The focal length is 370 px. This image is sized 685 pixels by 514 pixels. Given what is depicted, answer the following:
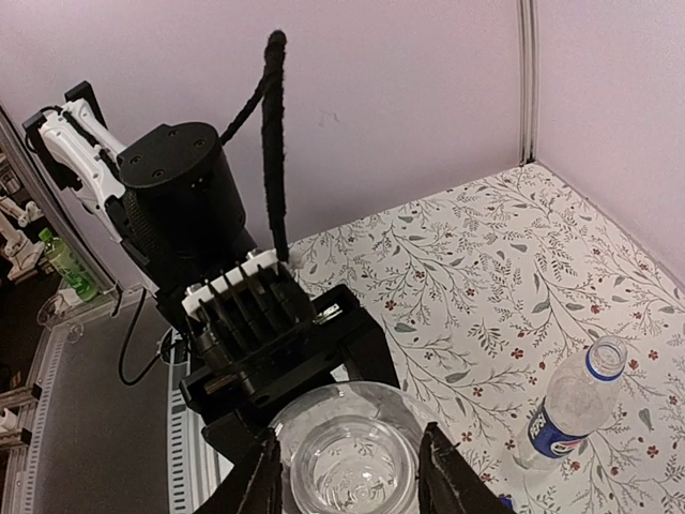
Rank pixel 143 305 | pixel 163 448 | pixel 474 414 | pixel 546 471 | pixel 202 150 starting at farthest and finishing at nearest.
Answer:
pixel 143 305 → pixel 163 448 → pixel 474 414 → pixel 546 471 → pixel 202 150

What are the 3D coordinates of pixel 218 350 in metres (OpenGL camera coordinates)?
(-0.052, -0.040, -0.143)

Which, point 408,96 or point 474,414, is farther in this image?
point 408,96

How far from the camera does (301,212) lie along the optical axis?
75.4 cm

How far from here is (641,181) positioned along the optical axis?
1.569 feet

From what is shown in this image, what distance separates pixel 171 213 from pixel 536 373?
1.499ft

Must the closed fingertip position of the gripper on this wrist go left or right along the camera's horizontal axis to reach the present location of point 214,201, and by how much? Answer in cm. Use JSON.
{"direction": "left", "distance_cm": 6.6}

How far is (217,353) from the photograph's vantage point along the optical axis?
14.3 centimetres

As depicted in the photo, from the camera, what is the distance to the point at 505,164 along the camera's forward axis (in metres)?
0.81

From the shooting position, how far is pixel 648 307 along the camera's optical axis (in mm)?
423

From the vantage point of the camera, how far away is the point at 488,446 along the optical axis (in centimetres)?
36.9

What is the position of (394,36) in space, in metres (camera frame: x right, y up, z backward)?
(0.090, 0.391, -0.572)

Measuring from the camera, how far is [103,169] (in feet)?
0.84

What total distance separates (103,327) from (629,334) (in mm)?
978

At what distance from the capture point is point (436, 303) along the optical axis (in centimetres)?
54.1

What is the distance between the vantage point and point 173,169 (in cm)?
15.4

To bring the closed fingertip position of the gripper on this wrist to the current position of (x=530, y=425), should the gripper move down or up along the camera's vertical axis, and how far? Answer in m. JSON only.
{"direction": "down", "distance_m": 0.118}

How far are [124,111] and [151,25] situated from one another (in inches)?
6.26

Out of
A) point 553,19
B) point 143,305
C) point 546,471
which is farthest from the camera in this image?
point 143,305

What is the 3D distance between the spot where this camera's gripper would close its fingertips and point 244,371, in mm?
74

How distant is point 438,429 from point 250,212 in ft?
2.23

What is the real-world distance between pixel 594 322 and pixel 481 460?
26.3 cm

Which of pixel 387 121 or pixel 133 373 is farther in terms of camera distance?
pixel 387 121

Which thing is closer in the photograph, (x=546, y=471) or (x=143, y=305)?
(x=546, y=471)

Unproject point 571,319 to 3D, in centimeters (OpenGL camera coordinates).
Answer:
(33.1, -9.4, -45.6)

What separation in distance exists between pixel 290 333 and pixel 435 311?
41.5 cm

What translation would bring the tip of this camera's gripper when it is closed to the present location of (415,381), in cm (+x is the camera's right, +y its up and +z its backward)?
(9.3, -11.5, -36.3)
